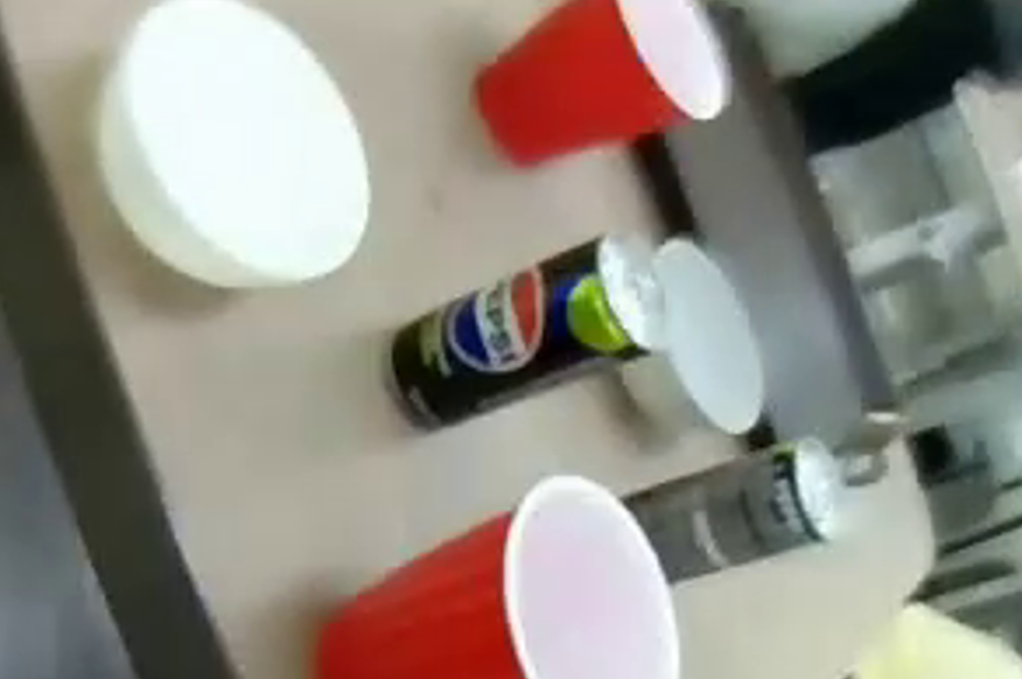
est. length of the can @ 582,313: 5 inches
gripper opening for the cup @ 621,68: 3 inches
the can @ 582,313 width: 2 inches
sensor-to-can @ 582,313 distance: 19 inches
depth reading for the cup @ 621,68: 24 inches
